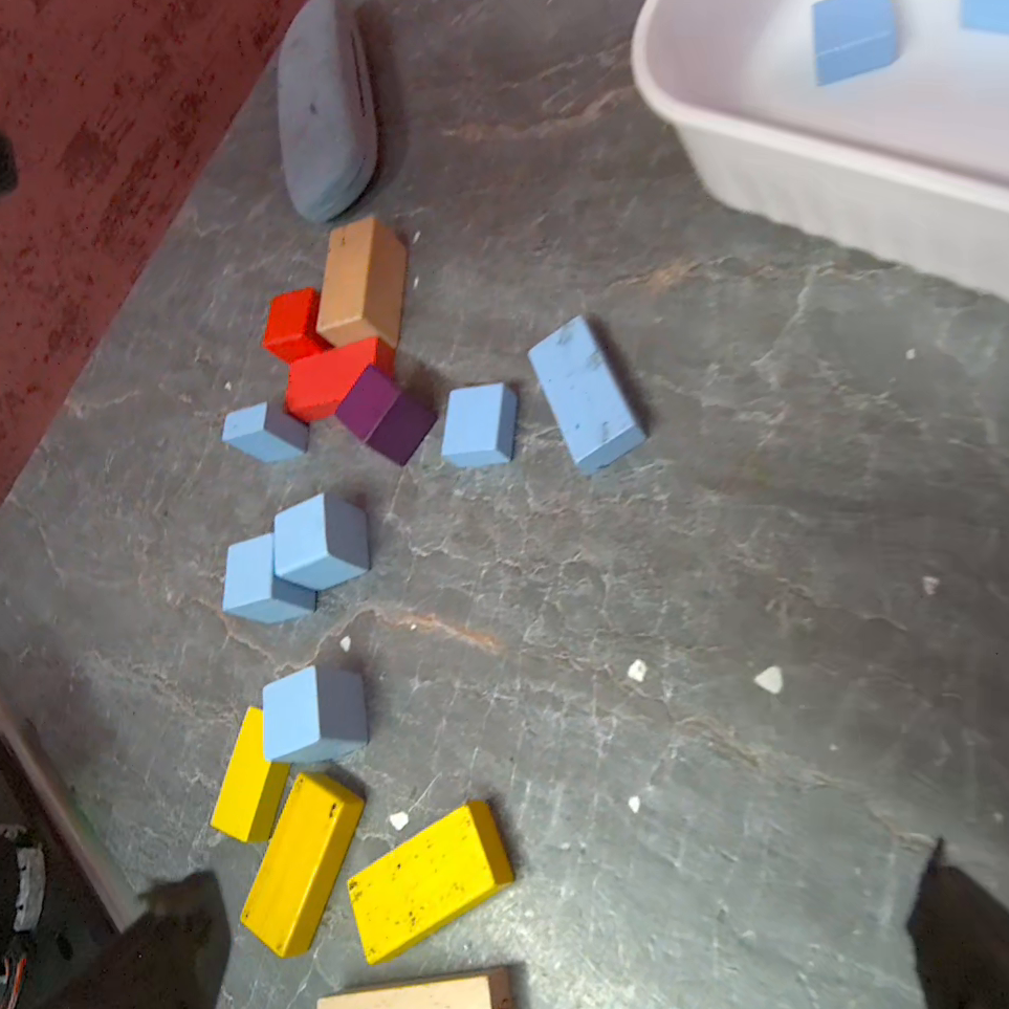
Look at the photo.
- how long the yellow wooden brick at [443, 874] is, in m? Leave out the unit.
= 0.063
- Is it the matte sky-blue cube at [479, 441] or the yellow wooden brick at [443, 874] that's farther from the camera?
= matte sky-blue cube
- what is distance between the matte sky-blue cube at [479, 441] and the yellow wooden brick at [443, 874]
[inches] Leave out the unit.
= 6.4
